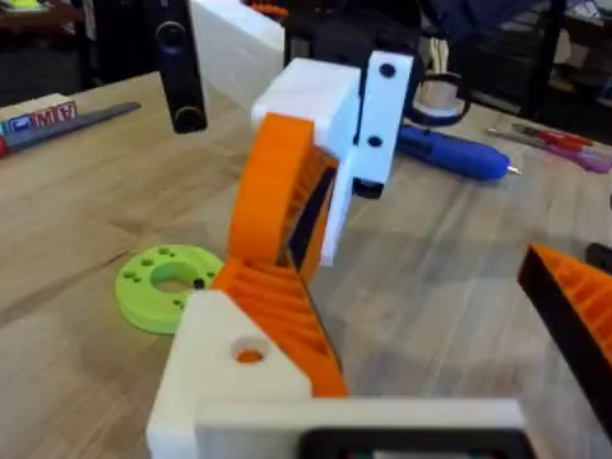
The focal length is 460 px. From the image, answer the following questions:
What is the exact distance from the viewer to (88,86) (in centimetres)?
233.9

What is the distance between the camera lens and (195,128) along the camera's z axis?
35.3 centimetres

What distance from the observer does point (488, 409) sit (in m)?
0.08

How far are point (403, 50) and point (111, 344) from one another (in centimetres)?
27.7

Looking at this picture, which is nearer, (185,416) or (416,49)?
(185,416)

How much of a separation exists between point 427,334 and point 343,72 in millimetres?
258

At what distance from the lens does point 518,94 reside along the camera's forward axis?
1.47 metres

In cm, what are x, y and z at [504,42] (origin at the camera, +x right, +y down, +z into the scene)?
(61.5, -57.8, 144.1)

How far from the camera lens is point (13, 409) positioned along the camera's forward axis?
28.7 centimetres

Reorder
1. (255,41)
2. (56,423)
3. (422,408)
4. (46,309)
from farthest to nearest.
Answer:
(46,309)
(56,423)
(255,41)
(422,408)

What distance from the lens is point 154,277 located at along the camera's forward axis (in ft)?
1.25

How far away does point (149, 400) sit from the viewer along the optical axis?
30.4 cm

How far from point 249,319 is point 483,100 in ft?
5.27

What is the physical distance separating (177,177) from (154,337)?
0.24 metres

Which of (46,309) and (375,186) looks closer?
(375,186)

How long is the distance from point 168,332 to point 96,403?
0.07 metres

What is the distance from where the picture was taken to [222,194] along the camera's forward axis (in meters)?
0.52

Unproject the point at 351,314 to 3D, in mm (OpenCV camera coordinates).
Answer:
(39, 72, 395)

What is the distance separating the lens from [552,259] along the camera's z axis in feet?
0.50

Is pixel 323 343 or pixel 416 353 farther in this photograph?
pixel 416 353

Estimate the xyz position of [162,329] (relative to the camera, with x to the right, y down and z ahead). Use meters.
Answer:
(-0.106, 0.074, 0.342)

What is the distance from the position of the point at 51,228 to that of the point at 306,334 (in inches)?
15.36

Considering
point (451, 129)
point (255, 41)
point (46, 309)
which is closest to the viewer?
point (255, 41)
